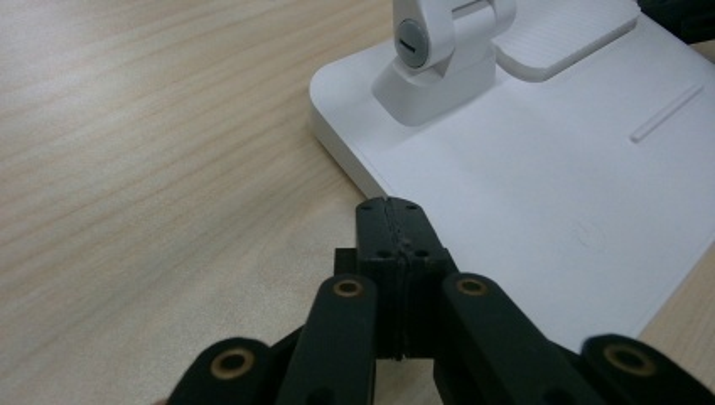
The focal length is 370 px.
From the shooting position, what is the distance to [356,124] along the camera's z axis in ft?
0.397

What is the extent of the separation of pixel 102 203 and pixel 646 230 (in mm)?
172

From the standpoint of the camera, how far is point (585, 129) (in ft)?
0.443

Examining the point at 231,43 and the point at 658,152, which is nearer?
the point at 658,152

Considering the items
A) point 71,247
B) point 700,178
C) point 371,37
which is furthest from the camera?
point 371,37

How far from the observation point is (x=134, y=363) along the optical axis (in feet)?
0.302

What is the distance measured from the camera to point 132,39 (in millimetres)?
149

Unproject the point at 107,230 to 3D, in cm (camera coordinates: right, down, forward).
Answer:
(-7.4, 0.8, 10.8)

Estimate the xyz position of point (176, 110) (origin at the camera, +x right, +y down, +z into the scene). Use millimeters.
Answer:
(-66, -34, 134)

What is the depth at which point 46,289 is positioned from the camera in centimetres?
9.8

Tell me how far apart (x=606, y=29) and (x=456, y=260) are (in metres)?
0.137

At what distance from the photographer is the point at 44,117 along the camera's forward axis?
0.410 feet

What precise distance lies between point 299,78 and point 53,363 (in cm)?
12.0

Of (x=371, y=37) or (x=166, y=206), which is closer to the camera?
(x=166, y=206)

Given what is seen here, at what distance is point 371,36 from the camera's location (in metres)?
0.169

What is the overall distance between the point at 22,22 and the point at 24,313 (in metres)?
0.123

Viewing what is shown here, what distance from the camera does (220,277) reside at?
10.6cm

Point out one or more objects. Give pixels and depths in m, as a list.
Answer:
- hinge post (439, 58): 0.104 m
